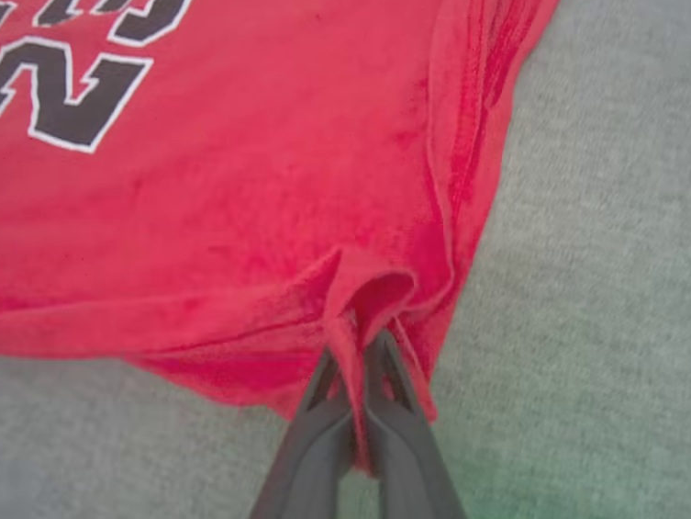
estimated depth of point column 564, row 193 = 128 mm
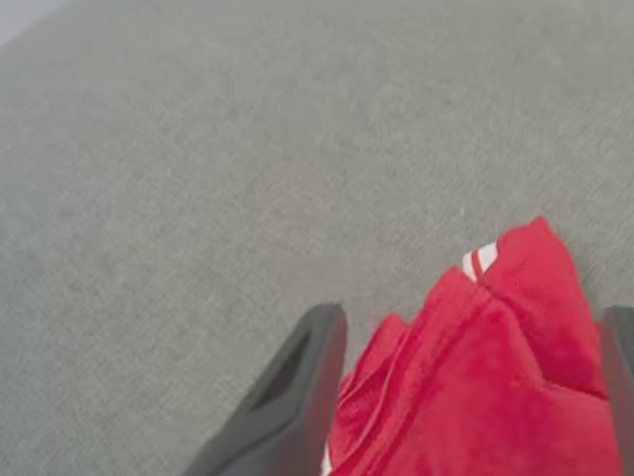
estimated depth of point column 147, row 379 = 296 mm
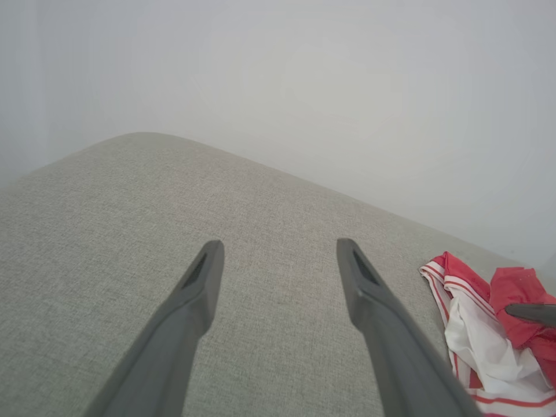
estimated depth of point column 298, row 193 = 406 mm
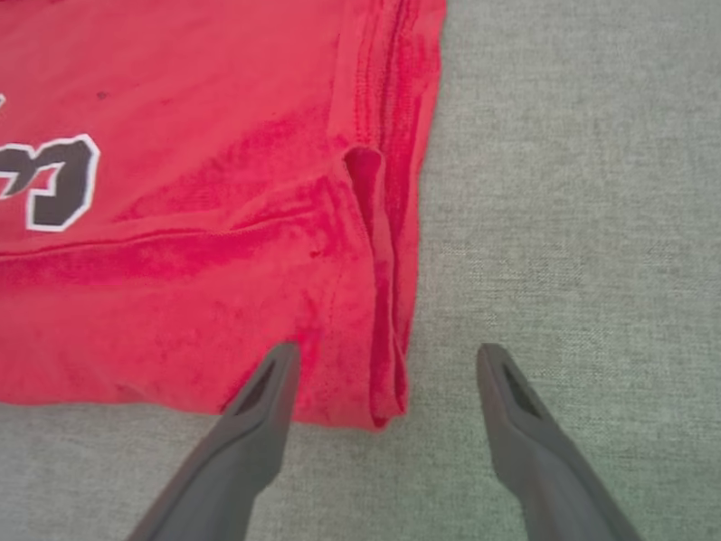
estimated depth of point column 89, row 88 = 214 mm
